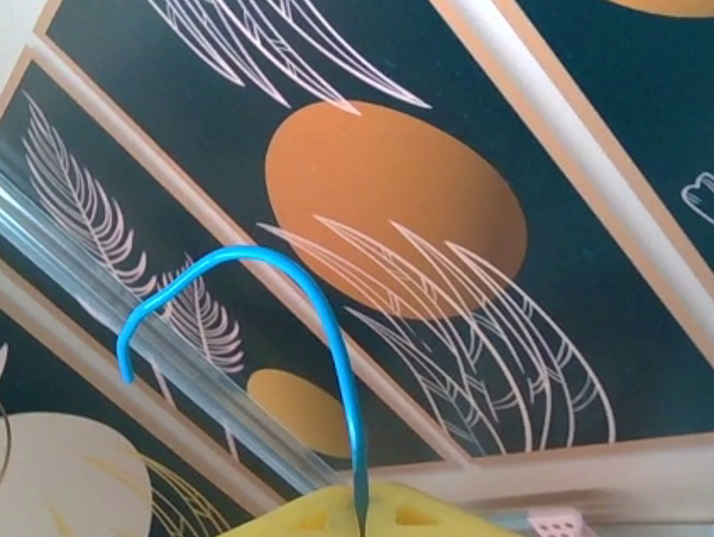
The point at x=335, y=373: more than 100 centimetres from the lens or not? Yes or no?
No
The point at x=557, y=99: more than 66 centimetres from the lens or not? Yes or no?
No
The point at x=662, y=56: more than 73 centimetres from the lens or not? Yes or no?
No
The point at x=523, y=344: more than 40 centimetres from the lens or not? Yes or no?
Yes
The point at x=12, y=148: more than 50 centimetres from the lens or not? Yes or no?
Yes
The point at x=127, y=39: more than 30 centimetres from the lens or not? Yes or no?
Yes
